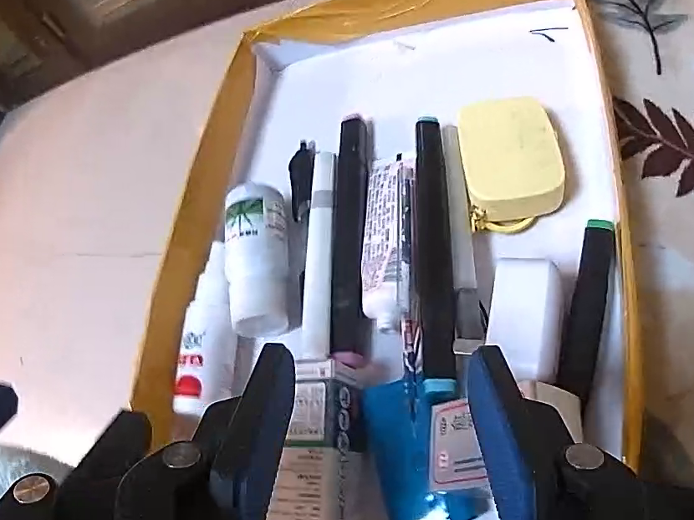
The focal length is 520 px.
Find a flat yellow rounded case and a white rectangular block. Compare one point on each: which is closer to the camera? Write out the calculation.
Flat yellow rounded case: pixel (510, 164), depth ≈ 22.5 cm
White rectangular block: pixel (523, 302), depth ≈ 18.0 cm
Comparison: 18.0 < 22.5
Answer: white rectangular block
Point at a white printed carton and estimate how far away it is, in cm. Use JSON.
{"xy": [322, 444], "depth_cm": 18.9}
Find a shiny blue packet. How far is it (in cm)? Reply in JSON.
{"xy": [405, 444], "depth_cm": 19.2}
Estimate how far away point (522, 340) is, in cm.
17.4
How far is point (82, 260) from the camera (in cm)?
111.4
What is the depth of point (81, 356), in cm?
95.9
